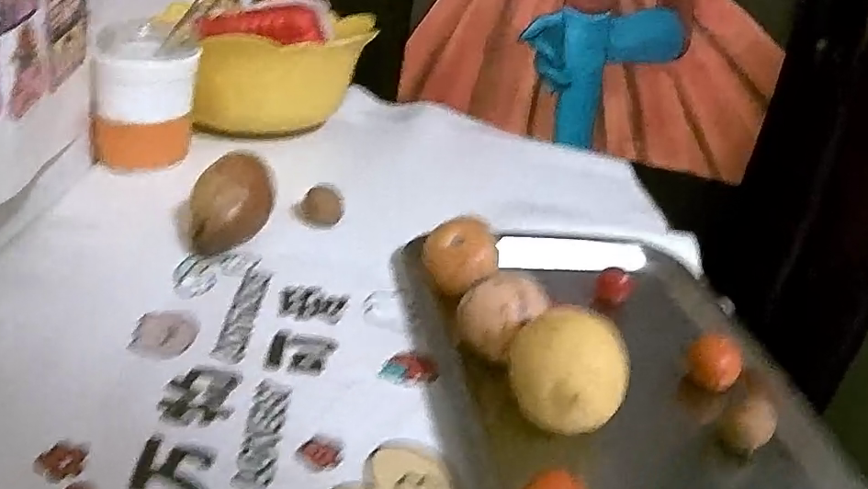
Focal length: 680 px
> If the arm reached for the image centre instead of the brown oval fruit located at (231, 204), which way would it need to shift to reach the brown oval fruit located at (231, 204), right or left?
Left.
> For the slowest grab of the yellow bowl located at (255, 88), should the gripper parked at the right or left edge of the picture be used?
Right.
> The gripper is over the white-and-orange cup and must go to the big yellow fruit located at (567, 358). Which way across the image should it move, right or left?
Right.
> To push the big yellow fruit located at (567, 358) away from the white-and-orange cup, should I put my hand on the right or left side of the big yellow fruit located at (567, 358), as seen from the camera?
Left.
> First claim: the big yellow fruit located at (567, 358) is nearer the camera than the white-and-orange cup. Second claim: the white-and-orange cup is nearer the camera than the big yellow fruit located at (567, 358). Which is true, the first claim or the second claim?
The first claim.
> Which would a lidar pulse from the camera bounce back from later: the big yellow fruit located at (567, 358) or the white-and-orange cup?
The white-and-orange cup.
